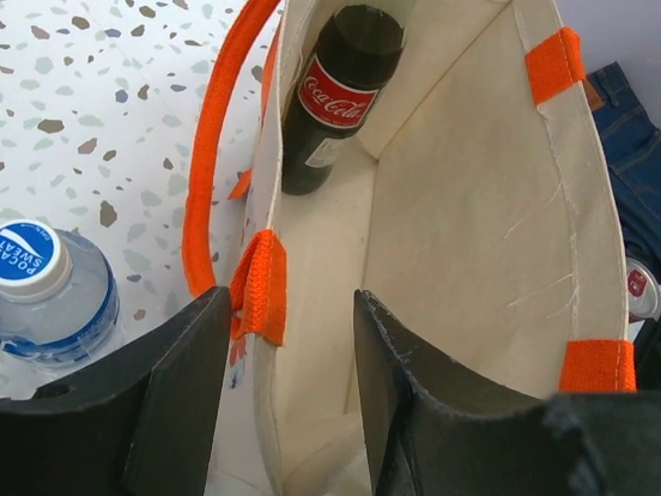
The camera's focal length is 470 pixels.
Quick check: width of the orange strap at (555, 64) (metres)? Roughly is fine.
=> around 0.03 metres
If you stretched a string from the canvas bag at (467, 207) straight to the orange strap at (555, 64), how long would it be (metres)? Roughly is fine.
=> around 0.11 metres
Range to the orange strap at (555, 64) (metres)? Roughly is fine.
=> around 0.27 metres
